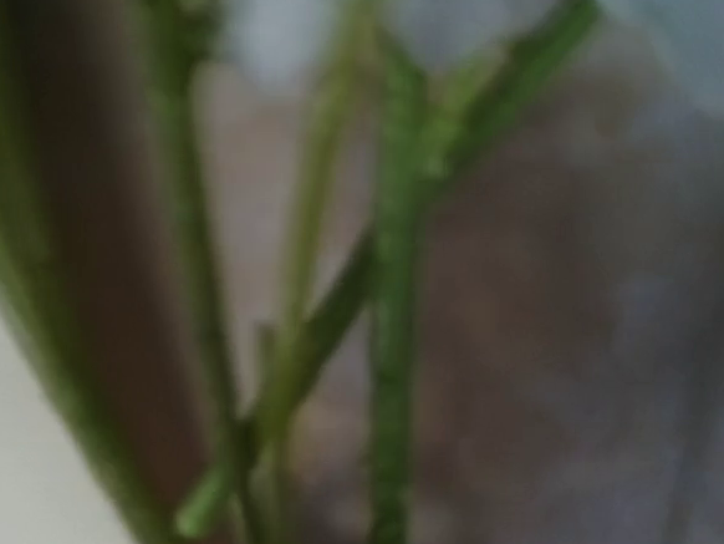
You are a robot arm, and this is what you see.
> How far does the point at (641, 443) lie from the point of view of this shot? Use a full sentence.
The point at (641, 443) sits 93 mm from the camera.
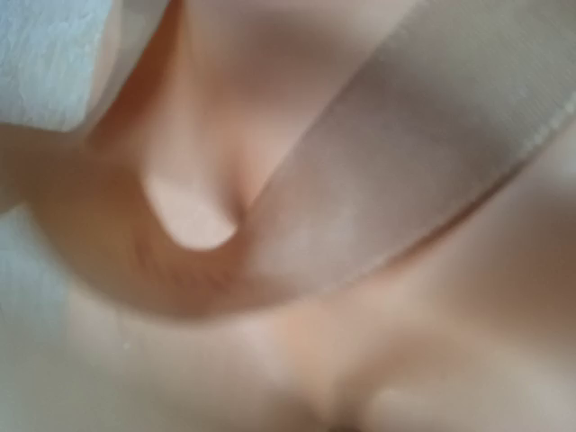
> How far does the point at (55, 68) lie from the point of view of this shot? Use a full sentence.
The point at (55, 68) sits 274 mm from the camera.
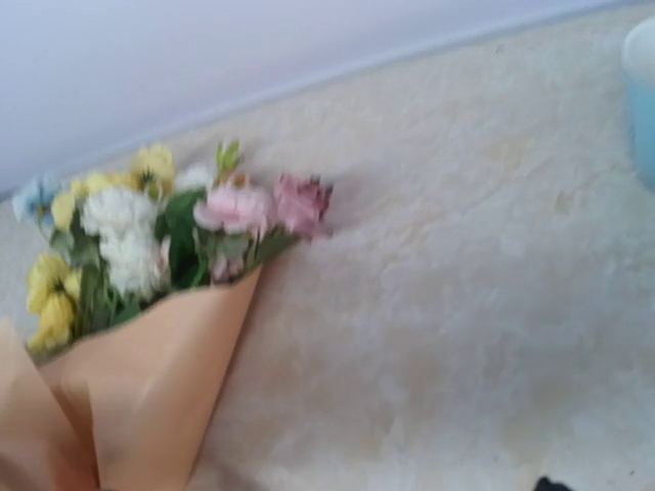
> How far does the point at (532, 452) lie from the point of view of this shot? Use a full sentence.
The point at (532, 452) sits 284 mm from the camera.
